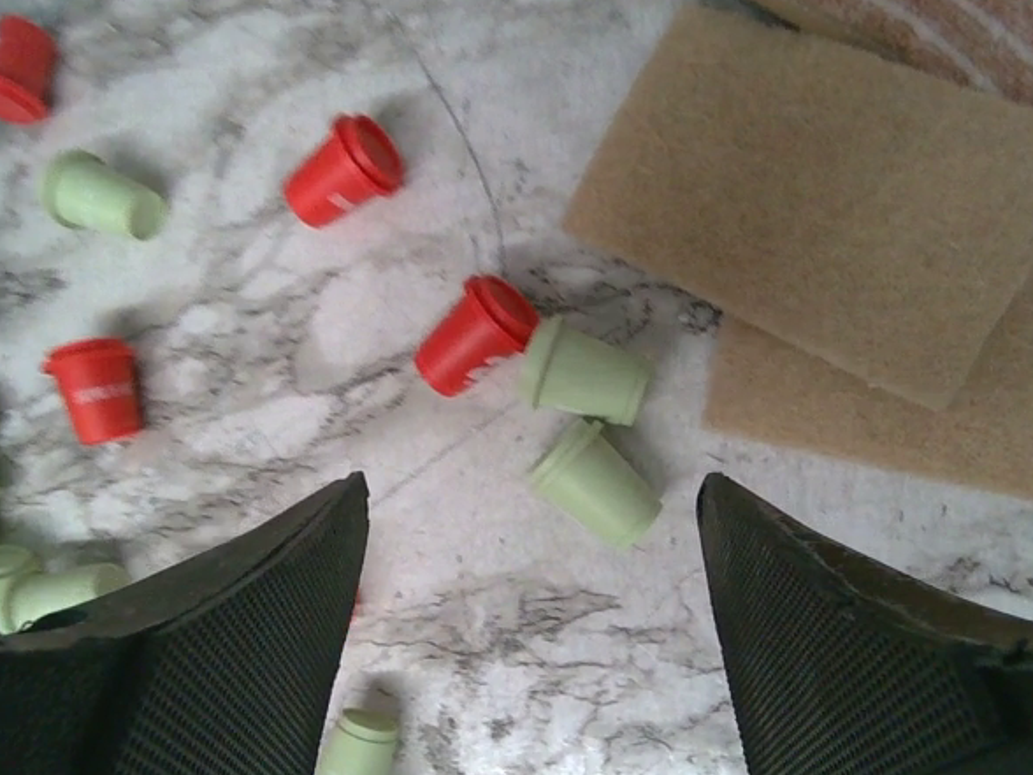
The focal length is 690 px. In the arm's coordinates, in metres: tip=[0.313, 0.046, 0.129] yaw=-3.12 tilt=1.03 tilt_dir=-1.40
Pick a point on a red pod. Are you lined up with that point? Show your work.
Red pod: pixel (491, 325)
Going straight down, the gripper lands at: (593, 500)
Offset right in the picture: about -0.035 m
Offset up in the picture: about 0.061 m
Picture right, in the arm's axes = (cos(yaw), sin(yaw)) = (cos(-3.12), sin(-3.12)) = (-1.000, -0.022)
Picture up, in the arm's axes = (-sin(yaw), cos(yaw)) = (0.022, -1.000)
Move = offset right * picture right + offset up * picture up = -0.035 * (-1.000, -0.022) + 0.061 * (0.022, -1.000) = (0.036, -0.060) m
Target = tip + move = (0.313, 0.046) + (0.036, -0.060) = (0.349, -0.014) m
Distance to move = sqrt(0.036^2 + (-0.060)^2) = 0.070 m
Lined up (within 0.02 m)? 0.070 >= 0.02, so no
